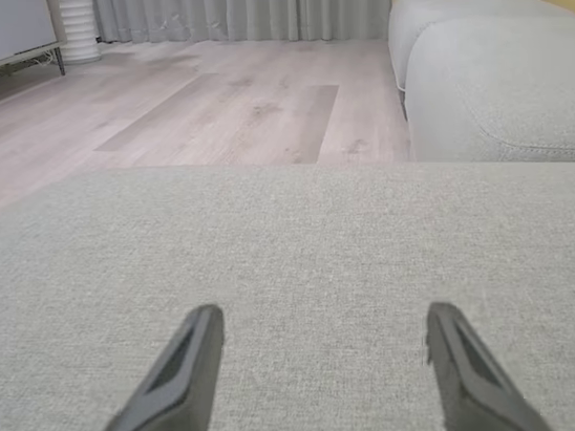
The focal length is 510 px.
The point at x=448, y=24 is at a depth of 1.38 m.
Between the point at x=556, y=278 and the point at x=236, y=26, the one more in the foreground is the point at x=556, y=278.
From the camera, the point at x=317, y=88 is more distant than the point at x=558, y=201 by 2.01 m.
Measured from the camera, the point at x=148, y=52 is 3.36 m away.
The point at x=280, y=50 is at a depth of 3.29 m.
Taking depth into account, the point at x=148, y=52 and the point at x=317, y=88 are 1.48 m apart.
